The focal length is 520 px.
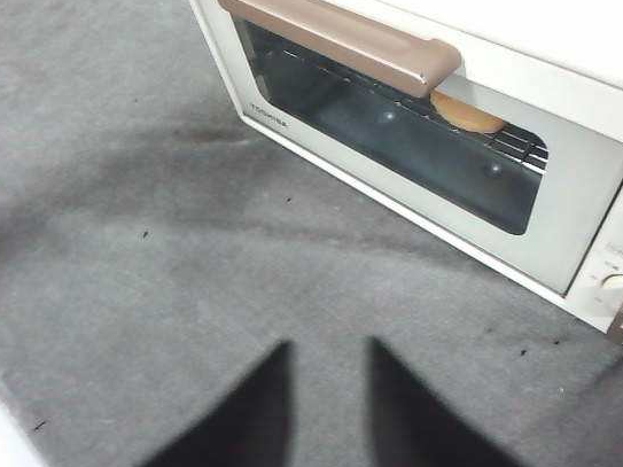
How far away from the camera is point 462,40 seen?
0.215m

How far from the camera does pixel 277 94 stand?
422mm

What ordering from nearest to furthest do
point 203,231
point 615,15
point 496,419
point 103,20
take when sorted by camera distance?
point 615,15 → point 496,419 → point 203,231 → point 103,20

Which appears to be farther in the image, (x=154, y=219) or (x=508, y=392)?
(x=154, y=219)

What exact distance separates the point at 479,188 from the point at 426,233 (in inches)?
2.82

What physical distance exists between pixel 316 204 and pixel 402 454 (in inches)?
13.74

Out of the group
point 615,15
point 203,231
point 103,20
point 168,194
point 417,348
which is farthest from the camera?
point 103,20

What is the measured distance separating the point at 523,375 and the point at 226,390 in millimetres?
197

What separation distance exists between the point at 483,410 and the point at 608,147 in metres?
0.186

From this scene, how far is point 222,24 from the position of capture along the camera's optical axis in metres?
0.374

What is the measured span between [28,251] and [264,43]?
0.273 metres

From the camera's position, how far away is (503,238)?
1.031ft

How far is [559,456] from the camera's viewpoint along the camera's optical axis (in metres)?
0.299

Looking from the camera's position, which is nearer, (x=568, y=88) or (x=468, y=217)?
(x=568, y=88)

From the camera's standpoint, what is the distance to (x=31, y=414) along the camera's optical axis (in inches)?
14.87

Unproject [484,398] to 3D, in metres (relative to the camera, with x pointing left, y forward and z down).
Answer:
(-0.109, 0.324, 0.104)

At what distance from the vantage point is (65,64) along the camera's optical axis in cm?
60.1

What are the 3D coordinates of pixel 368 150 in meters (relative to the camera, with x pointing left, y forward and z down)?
(-0.044, 0.391, -0.063)

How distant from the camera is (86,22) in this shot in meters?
0.642

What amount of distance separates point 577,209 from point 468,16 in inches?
4.16

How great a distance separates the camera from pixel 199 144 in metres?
0.494

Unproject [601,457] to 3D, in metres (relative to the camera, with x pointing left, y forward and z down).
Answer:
(-0.167, 0.294, 0.129)

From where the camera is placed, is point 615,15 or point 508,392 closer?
point 615,15
